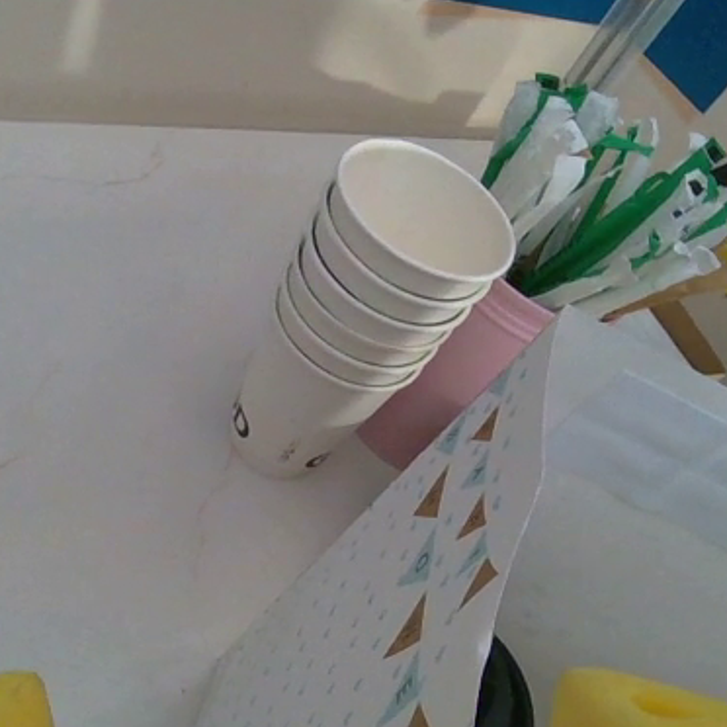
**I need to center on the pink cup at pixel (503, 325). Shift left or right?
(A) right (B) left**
(A) right

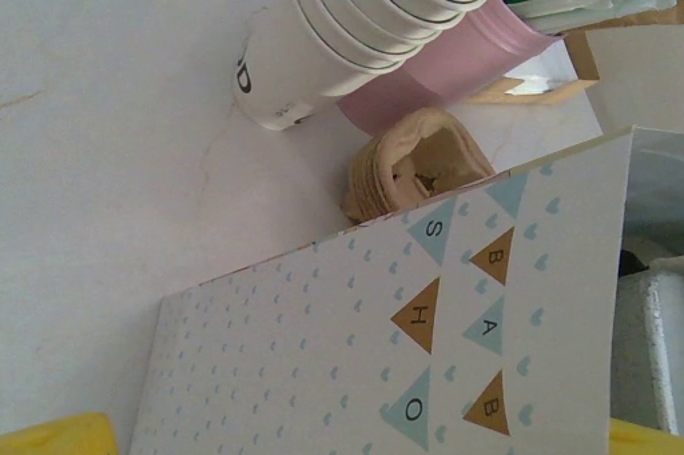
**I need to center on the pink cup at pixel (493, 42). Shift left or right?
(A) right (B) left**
(A) right

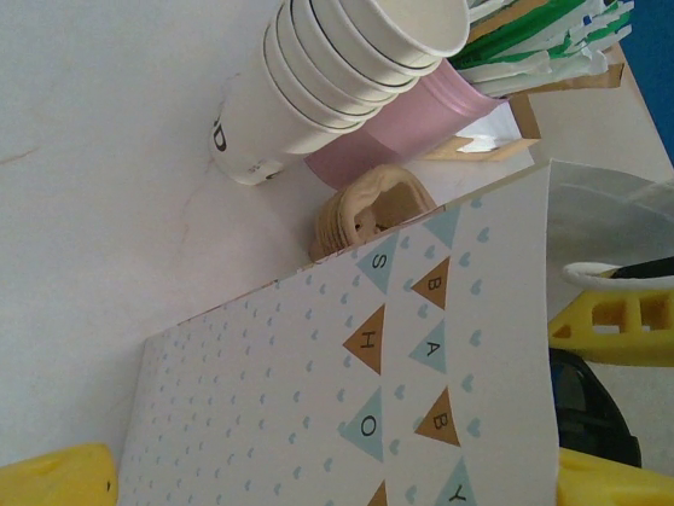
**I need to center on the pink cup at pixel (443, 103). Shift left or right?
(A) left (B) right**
(B) right

